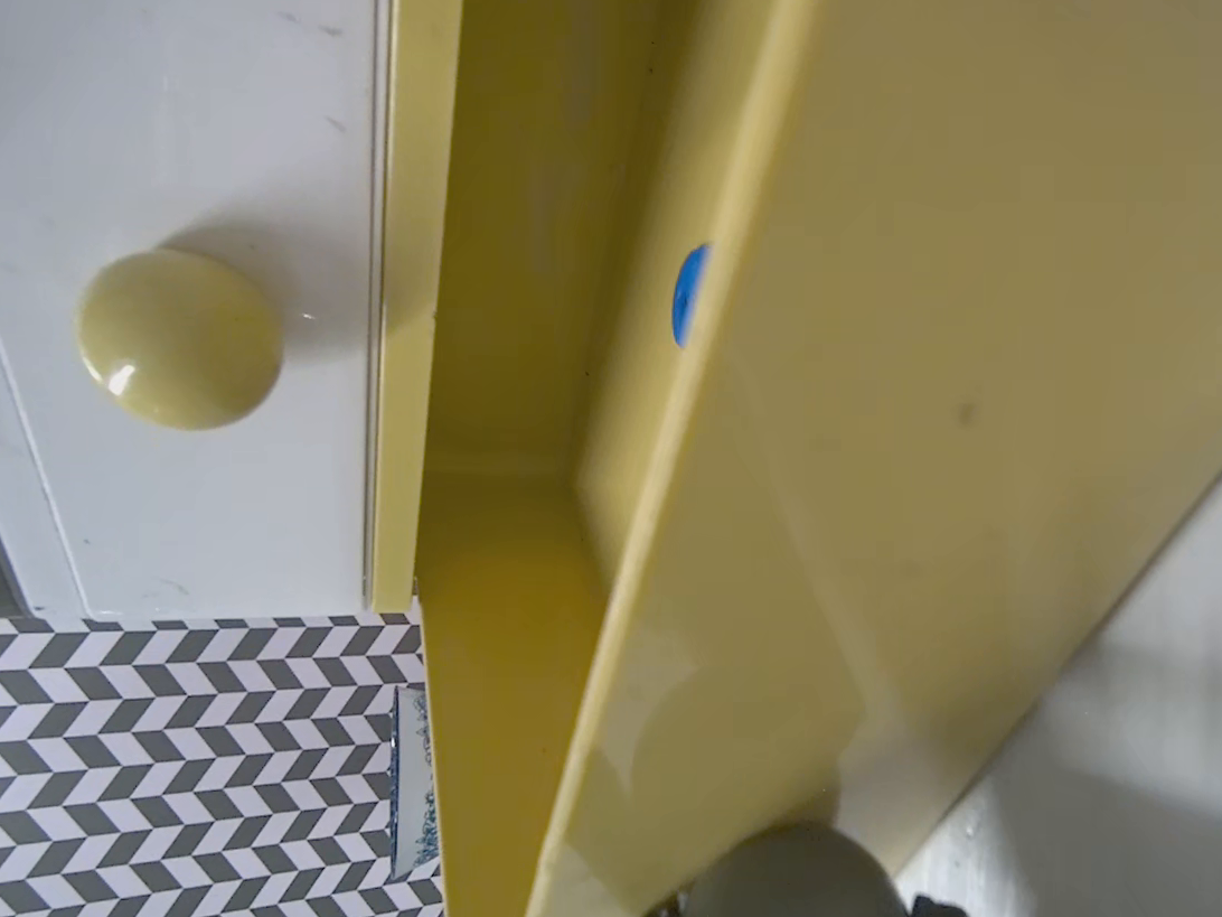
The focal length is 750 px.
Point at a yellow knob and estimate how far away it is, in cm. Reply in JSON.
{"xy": [178, 326], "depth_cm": 12.4}
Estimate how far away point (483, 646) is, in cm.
20.2
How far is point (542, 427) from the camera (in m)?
0.237
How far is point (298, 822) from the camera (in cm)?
65.3
